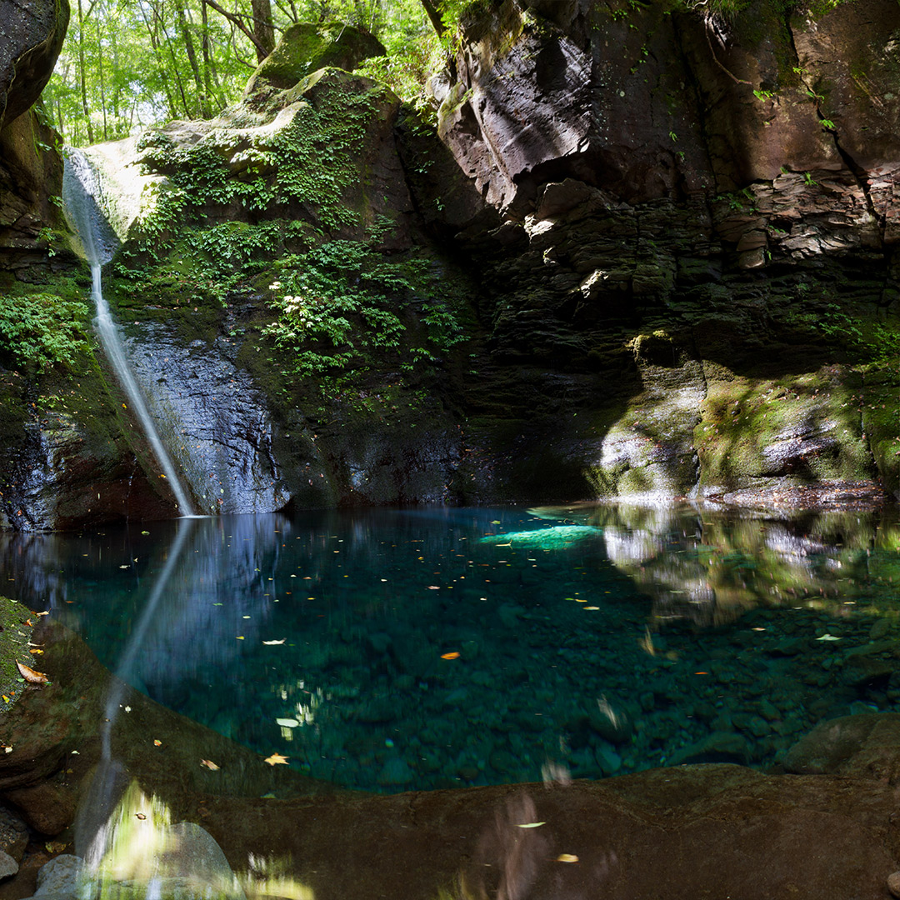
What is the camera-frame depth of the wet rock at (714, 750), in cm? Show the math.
Edges: (670, 758), (750, 757)
Physical size parallel to the image plane ~ 33.3 cm
Apparent size = sqrt((750 - 670)**2 + (758 - 757)**2) = 80 px
Focal length ~ 620 px
Distance from the camera = focal length * physical size / apparent size = 620 * 33.3 / 80 = 258.1 cm
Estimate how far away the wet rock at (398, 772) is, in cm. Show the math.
Edges: (379, 775), (413, 775)
Physical size parallel to the image plane ~ 14.0 cm
Apparent size = 413 - 379 = 34 px
Distance from the camera = focal length * physical size / apparent size = 620 * 14.0 / 34 = 255.3 cm
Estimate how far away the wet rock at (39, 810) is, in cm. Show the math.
Edges: (3, 797), (75, 797)
Physical size parallel to the image plane ~ 25.4 cm
Apparent size = 75 - 3 = 72 px
Distance from the camera = focal length * physical size / apparent size = 620 * 25.4 / 72 = 218.7 cm
